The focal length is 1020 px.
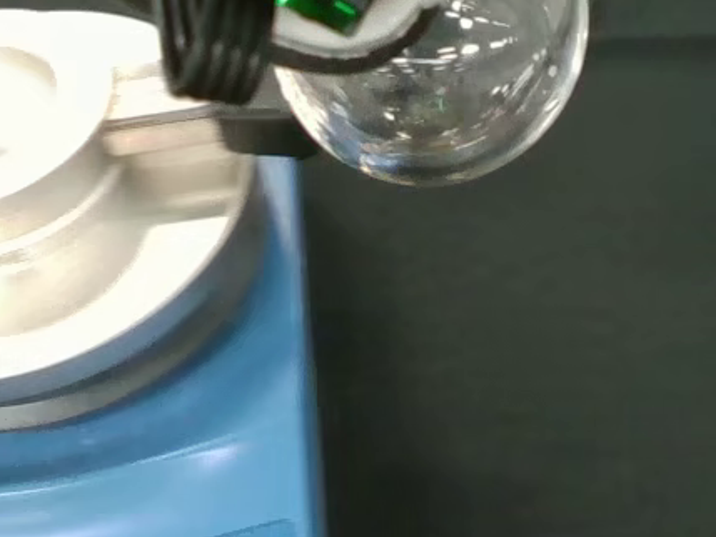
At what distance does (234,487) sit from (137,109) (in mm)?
106

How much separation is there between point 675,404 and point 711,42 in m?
0.18

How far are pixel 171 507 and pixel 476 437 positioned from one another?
0.11 meters

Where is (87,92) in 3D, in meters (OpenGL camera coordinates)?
(-0.073, 0.048, -0.278)

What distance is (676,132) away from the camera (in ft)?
1.35

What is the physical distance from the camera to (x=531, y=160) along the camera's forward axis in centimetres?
40.9

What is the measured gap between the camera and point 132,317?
0.27 meters

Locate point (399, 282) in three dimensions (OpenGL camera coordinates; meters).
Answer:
(0.015, -0.005, -0.377)

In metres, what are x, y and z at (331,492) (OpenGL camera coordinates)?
(-0.009, -0.073, -0.329)

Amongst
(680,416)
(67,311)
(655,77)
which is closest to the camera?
(67,311)

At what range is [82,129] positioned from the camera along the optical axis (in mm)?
271

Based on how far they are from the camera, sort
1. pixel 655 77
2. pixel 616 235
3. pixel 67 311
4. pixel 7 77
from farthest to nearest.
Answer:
1. pixel 655 77
2. pixel 616 235
3. pixel 7 77
4. pixel 67 311

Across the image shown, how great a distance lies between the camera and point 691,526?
1.032 feet

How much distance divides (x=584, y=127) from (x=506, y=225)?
0.06 m

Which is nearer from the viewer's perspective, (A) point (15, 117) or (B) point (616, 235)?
(A) point (15, 117)

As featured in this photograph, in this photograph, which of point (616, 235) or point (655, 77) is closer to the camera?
point (616, 235)

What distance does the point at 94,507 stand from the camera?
0.27 meters

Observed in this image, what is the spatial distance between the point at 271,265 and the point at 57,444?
80mm

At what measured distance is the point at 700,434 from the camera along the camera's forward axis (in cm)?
33.2

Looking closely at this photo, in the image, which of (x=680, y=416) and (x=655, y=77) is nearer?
(x=680, y=416)

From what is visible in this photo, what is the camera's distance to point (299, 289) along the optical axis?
312 millimetres

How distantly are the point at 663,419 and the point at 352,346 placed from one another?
10.8cm

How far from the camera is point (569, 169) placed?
40.4 centimetres
